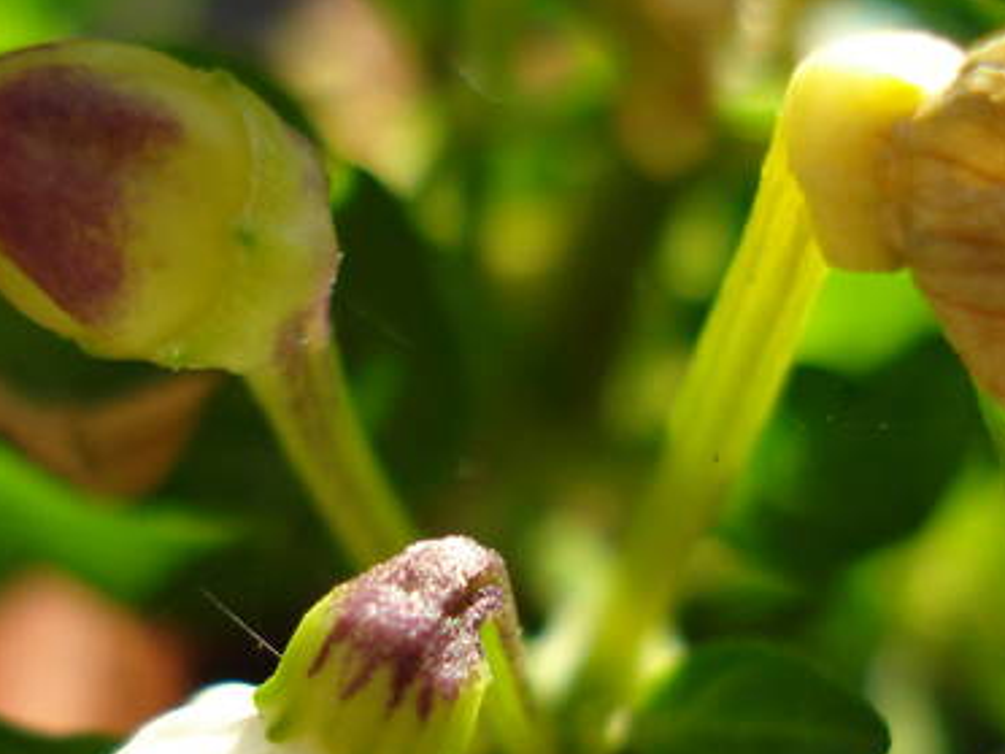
<question>open gripper how much for the plant stem at (703, 433), in millimetres?</question>
<answer>2 mm</answer>
<question>What's the distance to the plant stem at (703, 433) from the camera position?
A) 152 mm
B) 90 mm
C) 54 mm
D) 32 mm</question>
<answer>B) 90 mm</answer>
